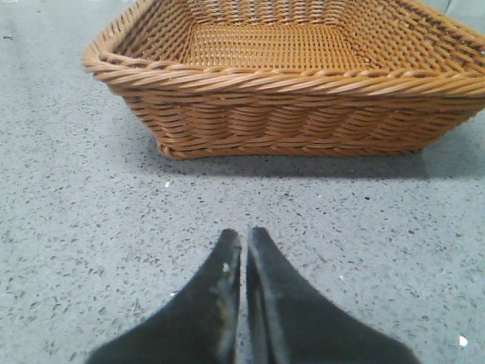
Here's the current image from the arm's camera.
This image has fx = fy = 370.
Would the hand remain short of the brown wicker basket at column 303, row 83 following a 6 inches forward move along its axis? Reply YES or NO. Answer: NO.
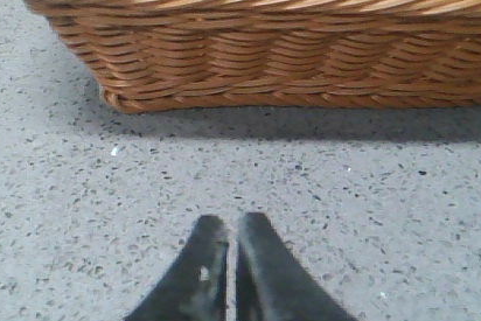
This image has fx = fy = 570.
Would the hand remain short of the brown basket at column 300, row 37 following a 8 inches forward move along its axis? Reply YES or NO. Answer: NO.
